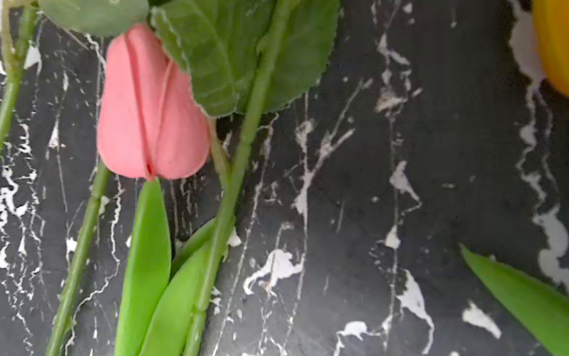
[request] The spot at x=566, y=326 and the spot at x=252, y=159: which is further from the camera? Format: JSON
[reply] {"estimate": "spot at x=252, y=159"}
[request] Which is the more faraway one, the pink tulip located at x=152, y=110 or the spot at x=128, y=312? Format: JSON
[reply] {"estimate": "spot at x=128, y=312"}
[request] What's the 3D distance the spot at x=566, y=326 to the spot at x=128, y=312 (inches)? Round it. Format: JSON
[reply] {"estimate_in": 5}
